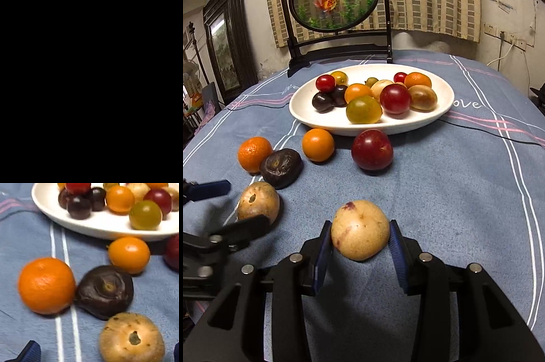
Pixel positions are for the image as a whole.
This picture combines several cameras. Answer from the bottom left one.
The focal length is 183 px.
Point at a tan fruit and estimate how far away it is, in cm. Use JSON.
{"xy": [131, 346], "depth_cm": 11.0}
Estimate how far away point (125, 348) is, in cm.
10.9
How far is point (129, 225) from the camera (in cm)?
22.1
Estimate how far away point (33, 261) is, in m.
0.13
